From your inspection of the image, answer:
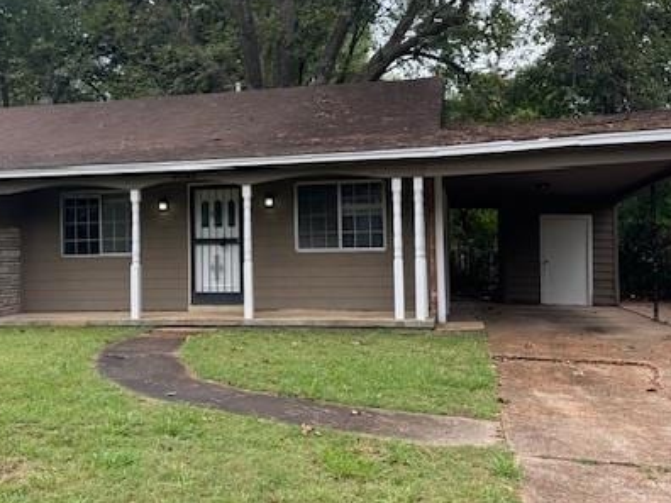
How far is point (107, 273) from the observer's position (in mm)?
11584

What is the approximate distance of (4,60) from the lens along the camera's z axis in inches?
852

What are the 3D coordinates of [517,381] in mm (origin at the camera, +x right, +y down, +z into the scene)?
(1691, 1220, 6772)

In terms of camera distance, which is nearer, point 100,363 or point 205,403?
point 205,403

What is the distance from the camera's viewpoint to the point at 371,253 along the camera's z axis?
35.6ft

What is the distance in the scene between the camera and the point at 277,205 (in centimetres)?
1108

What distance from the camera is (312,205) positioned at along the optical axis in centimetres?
1098

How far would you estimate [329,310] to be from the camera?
1093 cm

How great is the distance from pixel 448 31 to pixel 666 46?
4990mm

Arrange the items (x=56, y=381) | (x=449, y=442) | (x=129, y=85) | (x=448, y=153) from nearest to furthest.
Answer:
(x=449, y=442) → (x=56, y=381) → (x=448, y=153) → (x=129, y=85)

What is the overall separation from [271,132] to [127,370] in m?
5.66

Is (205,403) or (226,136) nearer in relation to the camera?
(205,403)

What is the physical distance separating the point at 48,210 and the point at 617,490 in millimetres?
10196

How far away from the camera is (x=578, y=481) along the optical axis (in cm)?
407

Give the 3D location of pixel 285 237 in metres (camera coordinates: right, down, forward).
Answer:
(-0.81, -0.22, 11.08)

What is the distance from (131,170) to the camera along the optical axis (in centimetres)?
998

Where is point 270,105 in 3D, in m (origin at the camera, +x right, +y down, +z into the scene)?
(-1.24, -2.75, 13.05)

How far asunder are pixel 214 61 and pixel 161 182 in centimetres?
935

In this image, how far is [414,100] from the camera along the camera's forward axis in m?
12.6

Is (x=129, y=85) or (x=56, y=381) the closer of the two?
(x=56, y=381)

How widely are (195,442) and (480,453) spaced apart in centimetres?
176

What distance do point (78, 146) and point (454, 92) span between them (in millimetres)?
11993

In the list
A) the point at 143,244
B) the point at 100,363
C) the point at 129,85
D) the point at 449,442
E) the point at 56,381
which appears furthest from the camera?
the point at 129,85
